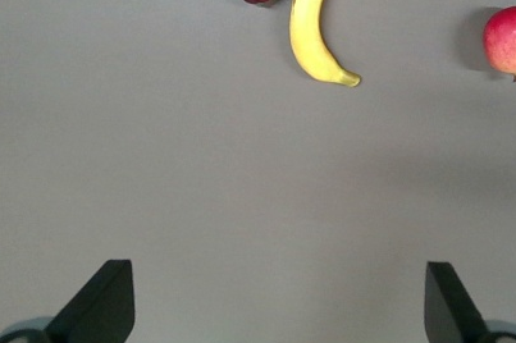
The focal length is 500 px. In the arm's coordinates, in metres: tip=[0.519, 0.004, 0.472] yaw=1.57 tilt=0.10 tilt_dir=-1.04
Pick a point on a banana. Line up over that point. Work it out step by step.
Banana: pixel (313, 55)
Spot straight below the gripper: (334, 97)
Gap right in the picture ≈ -0.023 m
Gap up in the picture ≈ 0.055 m
Picture right, in the arm's axes = (cos(yaw), sin(yaw)) = (cos(1.57), sin(1.57)) = (0.001, 1.000)
Picture up, in the arm's axes = (-sin(yaw), cos(yaw)) = (-1.000, 0.001)
Move = gap right × picture right + gap up × picture up = -0.023 × (0.001, 1.000) + 0.055 × (-1.000, 0.001) = (-0.055, -0.023) m
New position = tip + move = (0.519, 0.004) + (-0.055, -0.023) = (0.464, -0.019) m
Length of the move = √((-0.055)² + (-0.023)²) = 0.060 m
Lined up before the move (within 0.02 m)? 0.060 ≥ 0.02, so no
